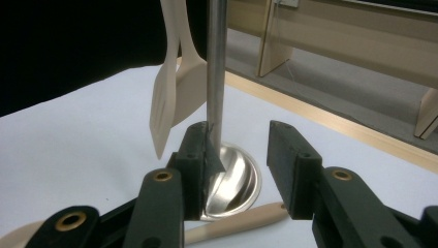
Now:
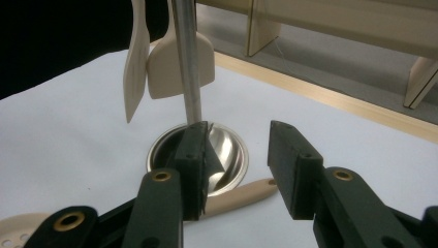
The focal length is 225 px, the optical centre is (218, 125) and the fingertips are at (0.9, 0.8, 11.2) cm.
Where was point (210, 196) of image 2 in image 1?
[221, 216]
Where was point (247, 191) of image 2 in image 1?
[259, 214]
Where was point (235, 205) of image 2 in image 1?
[246, 226]
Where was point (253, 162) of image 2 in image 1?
[266, 185]
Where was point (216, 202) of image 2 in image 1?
[227, 222]
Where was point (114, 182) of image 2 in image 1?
[129, 196]
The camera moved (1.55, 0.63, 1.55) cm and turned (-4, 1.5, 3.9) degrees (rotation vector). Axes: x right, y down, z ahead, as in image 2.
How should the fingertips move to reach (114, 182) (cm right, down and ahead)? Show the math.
Match in image 1: (129, 196)
Lens distortion: small, but the parallax is too slight for a reliable depth
Depth by eye ~ 29.6 cm
Right of the camera ~ -13.8 cm
Down from the camera ~ 7.6 cm
From the fingertips = (right, down, depth) - fingertips = (-13.8, 7.6, 29.6) - (0.9, 0.8, 11.2) = (-14.7, 6.8, 18.4) cm
Is that point where the fingertips would close? no
